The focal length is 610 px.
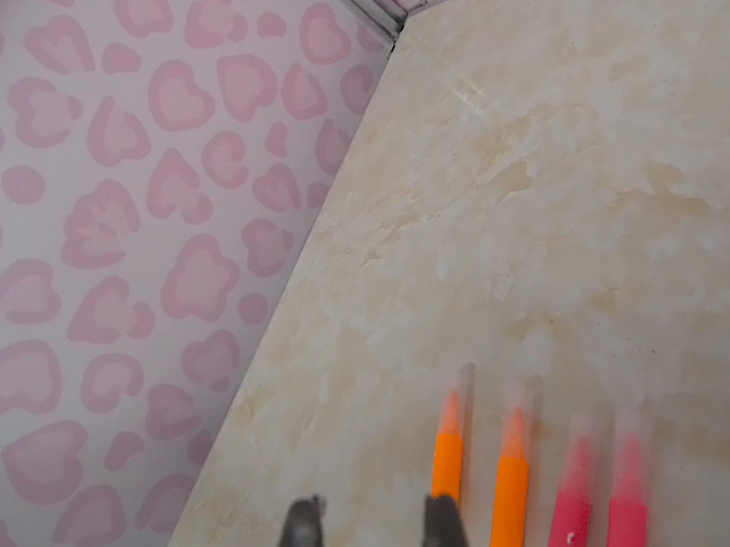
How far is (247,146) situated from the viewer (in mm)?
690

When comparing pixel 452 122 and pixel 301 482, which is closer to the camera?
pixel 301 482

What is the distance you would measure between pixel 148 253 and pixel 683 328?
518 mm

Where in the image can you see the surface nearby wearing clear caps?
(581, 440)

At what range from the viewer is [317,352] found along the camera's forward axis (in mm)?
531

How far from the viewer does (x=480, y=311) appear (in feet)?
1.314

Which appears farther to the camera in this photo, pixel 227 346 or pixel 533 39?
pixel 227 346

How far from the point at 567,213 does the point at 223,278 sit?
0.424 meters

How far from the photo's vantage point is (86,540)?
643 millimetres

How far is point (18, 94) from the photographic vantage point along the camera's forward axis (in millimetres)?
567

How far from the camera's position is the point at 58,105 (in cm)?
58.6

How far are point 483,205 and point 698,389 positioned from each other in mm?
200

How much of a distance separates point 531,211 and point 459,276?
6.6 centimetres

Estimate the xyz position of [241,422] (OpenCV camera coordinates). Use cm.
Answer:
(-11.2, 12.3, 57.8)

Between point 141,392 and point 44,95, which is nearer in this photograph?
point 44,95

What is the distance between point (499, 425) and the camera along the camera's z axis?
35.1 cm

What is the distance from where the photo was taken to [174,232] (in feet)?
2.157

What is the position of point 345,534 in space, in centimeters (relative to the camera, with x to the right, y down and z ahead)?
(-1.2, 15.1, 41.2)
